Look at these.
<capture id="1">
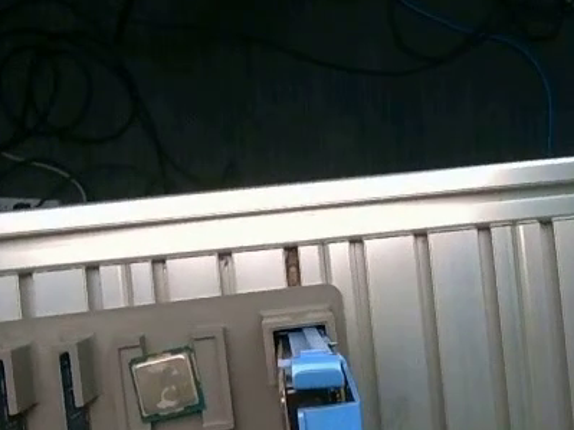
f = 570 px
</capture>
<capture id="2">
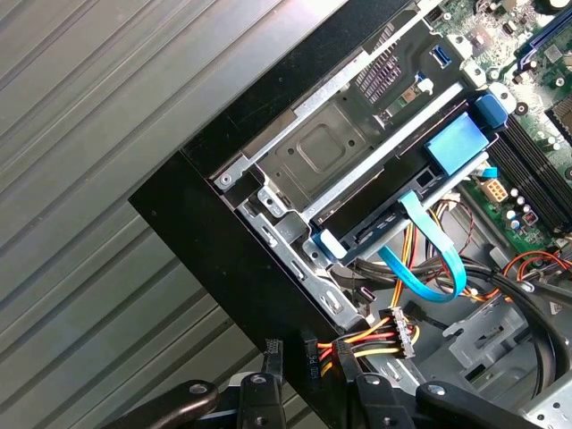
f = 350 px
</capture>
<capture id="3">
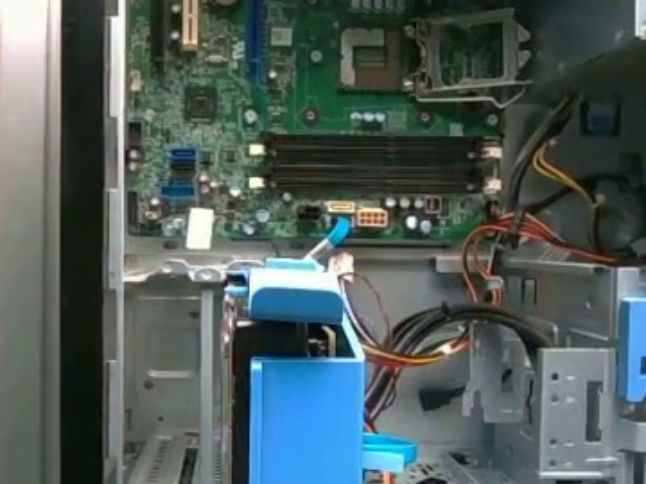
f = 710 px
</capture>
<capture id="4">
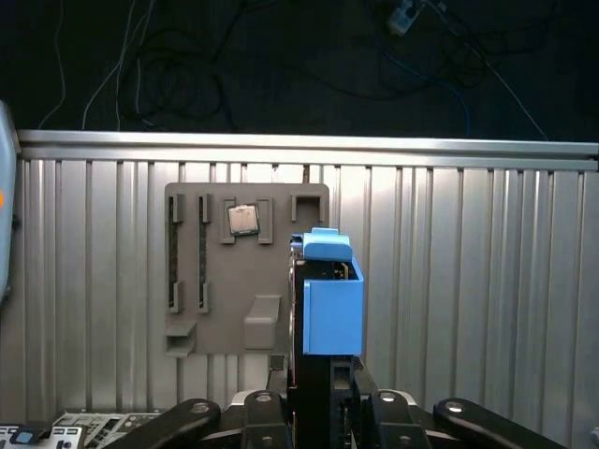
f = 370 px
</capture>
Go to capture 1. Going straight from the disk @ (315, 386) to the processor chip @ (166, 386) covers 165 millimeters.
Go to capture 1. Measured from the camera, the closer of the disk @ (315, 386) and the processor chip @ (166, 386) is the disk.
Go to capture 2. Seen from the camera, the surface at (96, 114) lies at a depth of 338 millimeters.
